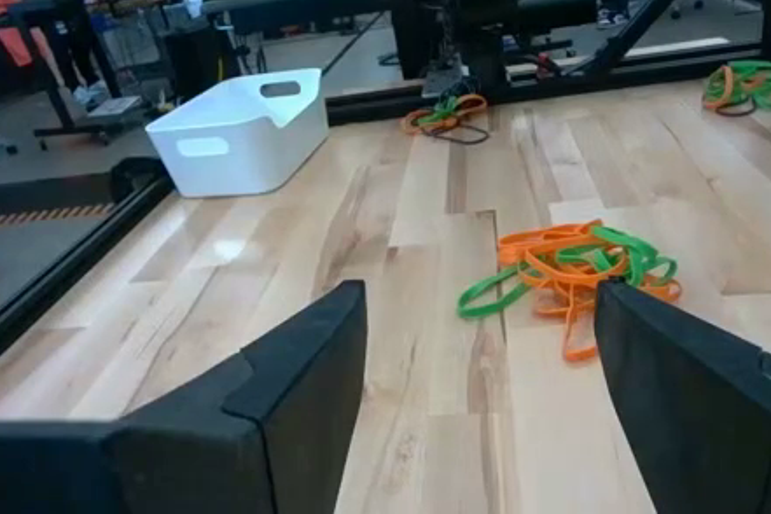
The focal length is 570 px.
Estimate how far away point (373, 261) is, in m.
0.44
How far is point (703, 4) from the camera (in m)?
4.83
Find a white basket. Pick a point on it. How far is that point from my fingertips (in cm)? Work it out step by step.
Where the fingertips would meet: pixel (483, 304), depth ≈ 11.0 cm
White basket: pixel (238, 138), depth ≈ 55.2 cm
Forward = object depth − fingertip depth = 55.2 − 11.0 = 44.2 cm
Right of the fingertips ≈ -19.8 cm
Down from the fingertips ≈ -8.4 cm
Distance = √(forward² + right² + down²) = √(44.2² + (-19.8)² + (-8.4)²) = 49.2 cm
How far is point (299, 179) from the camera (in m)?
0.61
